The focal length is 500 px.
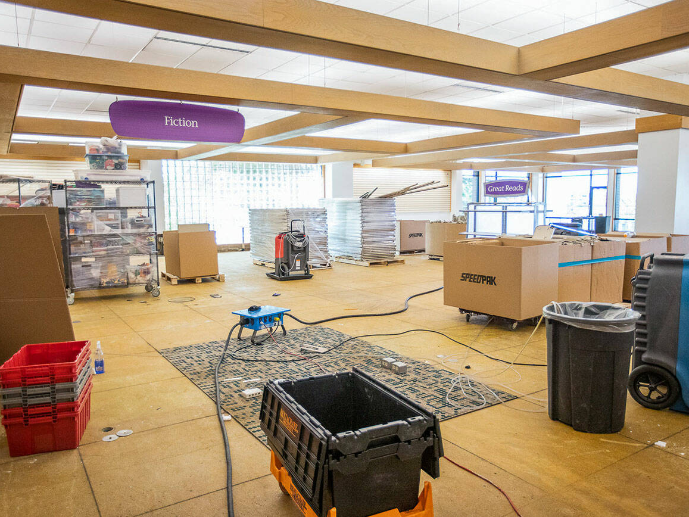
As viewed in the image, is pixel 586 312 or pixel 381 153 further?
pixel 381 153

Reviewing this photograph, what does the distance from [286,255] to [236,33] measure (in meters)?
6.40

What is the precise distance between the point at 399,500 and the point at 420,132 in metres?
11.0

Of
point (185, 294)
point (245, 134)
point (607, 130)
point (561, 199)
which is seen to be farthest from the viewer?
point (561, 199)

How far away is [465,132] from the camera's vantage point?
12065 millimetres

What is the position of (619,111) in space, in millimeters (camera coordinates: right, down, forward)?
(5371, -2871, 9761)

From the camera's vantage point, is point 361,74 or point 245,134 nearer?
point 361,74

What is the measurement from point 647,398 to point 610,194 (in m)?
20.2

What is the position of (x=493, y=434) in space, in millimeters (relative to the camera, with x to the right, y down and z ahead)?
(949, 1117, 3182)

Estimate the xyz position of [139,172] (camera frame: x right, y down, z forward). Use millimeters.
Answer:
(-3227, -1357, 8011)

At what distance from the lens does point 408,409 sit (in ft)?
7.32

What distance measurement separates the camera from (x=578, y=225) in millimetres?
15105

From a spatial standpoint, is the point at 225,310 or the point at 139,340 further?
the point at 225,310

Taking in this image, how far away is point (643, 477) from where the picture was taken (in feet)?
8.66

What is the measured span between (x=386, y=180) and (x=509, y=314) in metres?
14.0

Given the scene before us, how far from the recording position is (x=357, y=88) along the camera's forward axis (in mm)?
7654

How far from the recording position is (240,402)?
3736 mm

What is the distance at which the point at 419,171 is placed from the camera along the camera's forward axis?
65.3 feet

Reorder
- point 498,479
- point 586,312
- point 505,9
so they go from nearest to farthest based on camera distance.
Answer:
point 498,479 < point 586,312 < point 505,9

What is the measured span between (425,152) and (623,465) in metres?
10.4

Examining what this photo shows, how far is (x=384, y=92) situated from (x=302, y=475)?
6.88 metres

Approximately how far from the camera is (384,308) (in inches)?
280

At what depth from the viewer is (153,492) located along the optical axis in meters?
2.59
